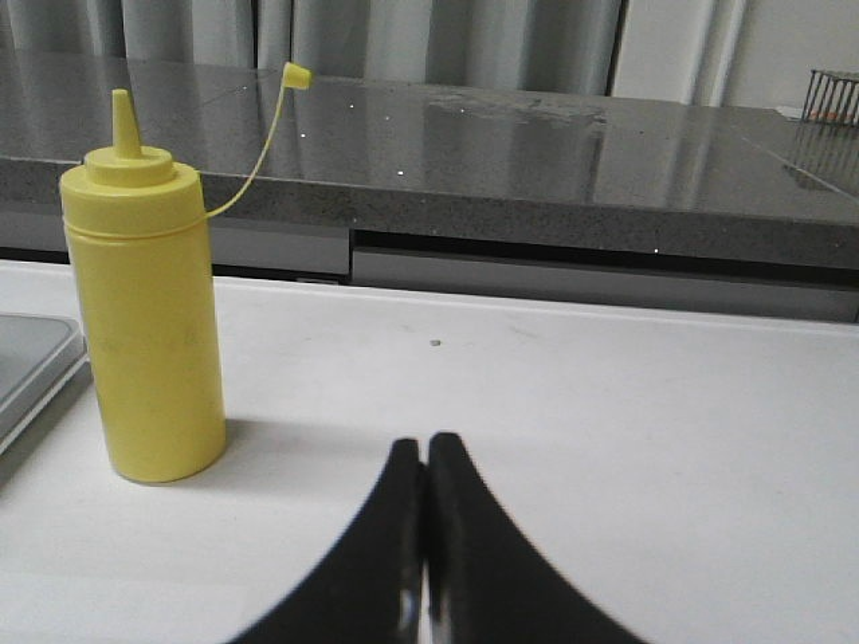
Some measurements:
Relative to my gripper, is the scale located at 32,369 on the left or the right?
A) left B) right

A) left

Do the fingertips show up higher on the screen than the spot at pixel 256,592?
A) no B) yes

B) yes

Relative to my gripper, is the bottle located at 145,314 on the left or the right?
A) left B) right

A) left

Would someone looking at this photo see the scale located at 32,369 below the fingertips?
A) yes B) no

B) no

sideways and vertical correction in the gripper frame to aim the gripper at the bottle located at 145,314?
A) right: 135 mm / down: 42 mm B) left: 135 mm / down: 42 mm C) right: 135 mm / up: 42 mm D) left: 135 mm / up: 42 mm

B) left: 135 mm / down: 42 mm

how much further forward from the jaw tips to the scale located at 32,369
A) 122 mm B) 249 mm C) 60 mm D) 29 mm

B) 249 mm

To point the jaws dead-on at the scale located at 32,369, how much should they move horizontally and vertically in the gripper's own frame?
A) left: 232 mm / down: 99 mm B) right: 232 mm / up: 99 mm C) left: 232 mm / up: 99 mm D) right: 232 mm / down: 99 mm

A) left: 232 mm / down: 99 mm

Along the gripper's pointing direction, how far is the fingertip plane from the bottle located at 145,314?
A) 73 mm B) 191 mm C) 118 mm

B) 191 mm

